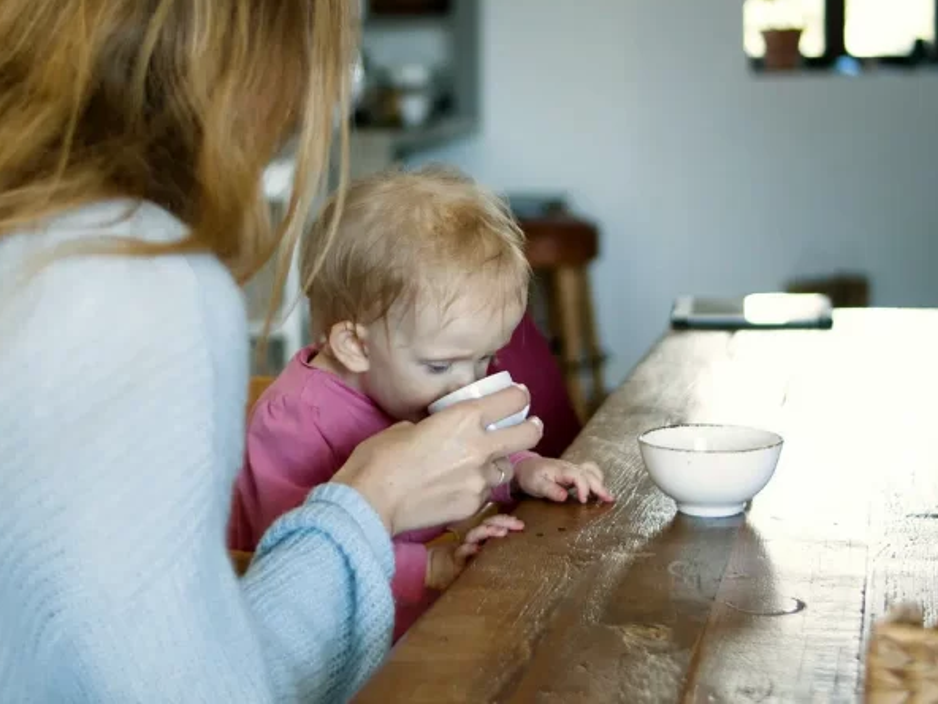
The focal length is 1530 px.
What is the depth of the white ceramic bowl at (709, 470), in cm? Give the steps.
Endpoints: (638, 446), (783, 446)
Physical span ≈ 12.2 cm
Apparent span = 783 - 638 = 145 px
Depth = focal length × physical span / apparent span = 1530 × 12.2 / 145 = 128.7 cm
